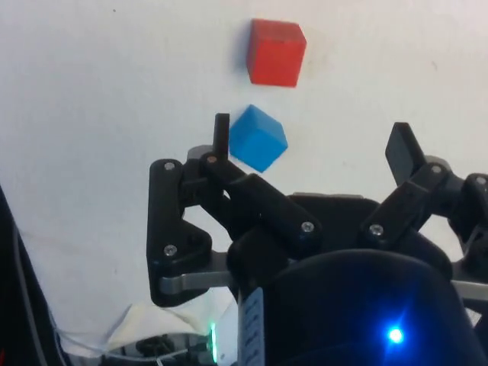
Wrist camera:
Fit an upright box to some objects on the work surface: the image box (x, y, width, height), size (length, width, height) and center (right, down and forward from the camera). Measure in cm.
red cube: [247, 19, 60, 68]; [5.1, 5.0, 5.2]; [3.0, -13.8, 48.6] cm

